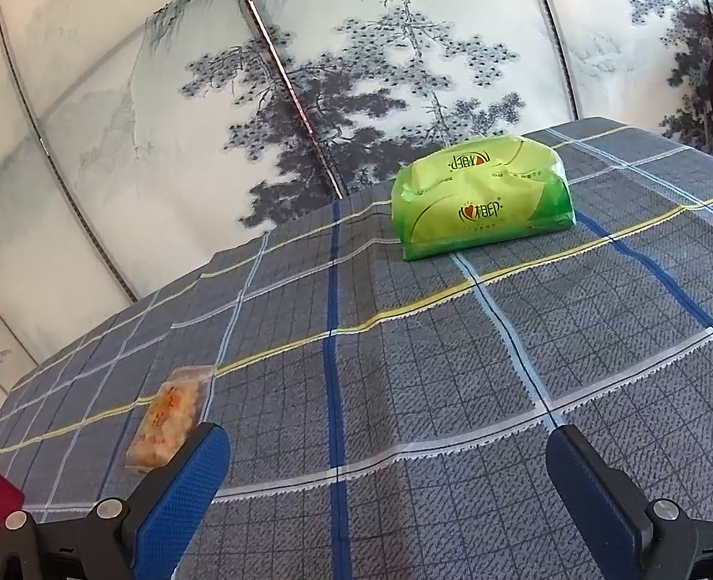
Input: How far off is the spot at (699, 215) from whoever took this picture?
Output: about 7.8 inches
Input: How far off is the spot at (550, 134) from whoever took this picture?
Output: about 17.3 inches
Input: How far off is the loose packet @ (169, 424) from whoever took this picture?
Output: about 9.2 inches
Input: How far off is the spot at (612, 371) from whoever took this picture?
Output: about 5.8 inches
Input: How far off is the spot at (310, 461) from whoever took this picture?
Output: about 7.2 inches
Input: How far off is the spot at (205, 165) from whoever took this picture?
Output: about 24.2 inches
